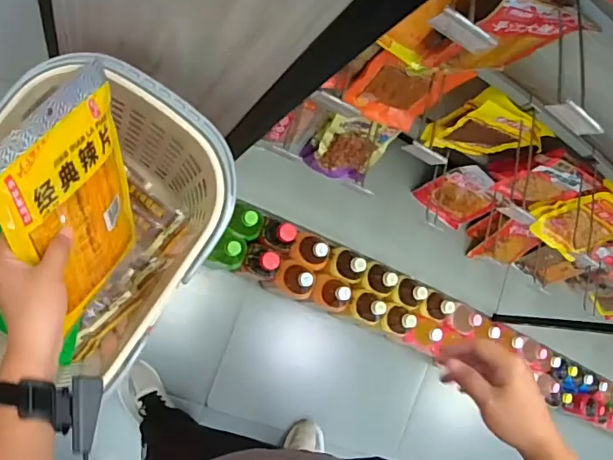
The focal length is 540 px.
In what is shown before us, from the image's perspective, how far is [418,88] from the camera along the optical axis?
995 mm

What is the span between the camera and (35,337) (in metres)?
0.405

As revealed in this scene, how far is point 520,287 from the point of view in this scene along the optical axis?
5.209 ft

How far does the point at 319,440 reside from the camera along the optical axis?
4.553 ft

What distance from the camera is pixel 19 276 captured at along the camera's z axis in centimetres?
42.3

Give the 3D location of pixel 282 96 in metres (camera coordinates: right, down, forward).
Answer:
(-0.027, -0.166, 0.645)

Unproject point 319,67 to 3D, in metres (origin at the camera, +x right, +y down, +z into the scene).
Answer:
(0.016, -0.172, 0.548)

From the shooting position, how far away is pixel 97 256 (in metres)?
0.526

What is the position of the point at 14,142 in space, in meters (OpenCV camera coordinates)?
(-0.232, -0.078, 0.382)

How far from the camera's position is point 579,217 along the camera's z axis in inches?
46.22

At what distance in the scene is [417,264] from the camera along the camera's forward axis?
143.6cm

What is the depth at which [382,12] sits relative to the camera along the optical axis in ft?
1.393
